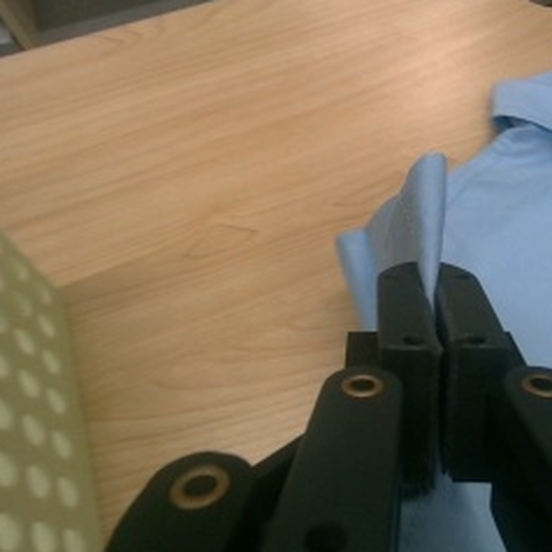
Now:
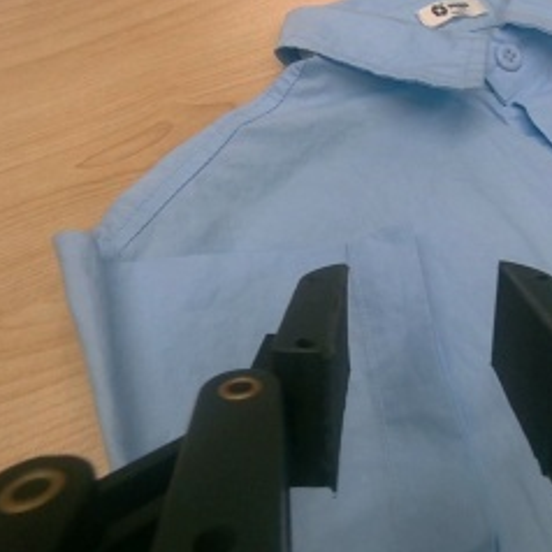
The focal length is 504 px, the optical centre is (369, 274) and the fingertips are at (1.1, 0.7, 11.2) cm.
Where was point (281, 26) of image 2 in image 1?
[492, 97]
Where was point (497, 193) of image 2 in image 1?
out of view
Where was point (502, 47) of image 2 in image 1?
out of view
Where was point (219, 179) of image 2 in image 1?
[458, 218]
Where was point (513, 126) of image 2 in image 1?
out of view
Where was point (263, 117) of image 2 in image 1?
[487, 171]
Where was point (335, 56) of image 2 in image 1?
[547, 125]
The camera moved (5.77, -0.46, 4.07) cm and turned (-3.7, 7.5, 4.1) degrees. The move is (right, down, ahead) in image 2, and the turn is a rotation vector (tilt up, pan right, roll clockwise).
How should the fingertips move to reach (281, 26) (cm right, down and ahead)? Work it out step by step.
Match in image 1: (492, 97)
Lens distortion: small
Corrected for the turn = (492, 97) rotated by (3.7, -7.5, -4.1) degrees = (412, 58)
Shift in x = 412 - 281 = 131 px
Pixels from centre = 412 - 369 = 43 px
Depth = (focal length × move right - pixels from centre × move ahead) / shift = (504 × 5.77 - 43 × 4.07) / 131 = (2908.08 - 175.01) / 131 = 2733.07 / 131 = 20.9 cm
Right of the camera = (x - centre x) × depth / focal length = (281 - 369) × 20.9 / 504 = -3.6 cm
Down from the camera = (y - centre y) × depth / focal length = (26 - 274) × 20.9 / 504 = -10.3 cm
Offset = (right, down, depth) - fingertips = (-3.6, -10.3, 20.9) - (1.1, 0.7, 11.2) = (-4.7, -11.0, 9.7) cm
If I closed now, would that point be between the fingertips? no
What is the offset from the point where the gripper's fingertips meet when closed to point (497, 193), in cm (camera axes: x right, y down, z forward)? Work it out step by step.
Match in image 1: out of view, so can't triangulate
Estimated depth ≈ 18.3 cm
Right of the camera = (x - centre x) × depth / focal length = (497 - 369) × 18.3 / 504 = 4.6 cm
Down from the camera = (y - centre y) × depth / focal length = (193 - 274) × 18.3 / 504 = -2.9 cm
Offset = (right, down, depth) - fingertips = (4.6, -2.9, 18.3) - (1.1, 0.7, 11.2) = (3.5, -3.6, 7.1) cm
If I closed now, would that point be between the fingertips? no
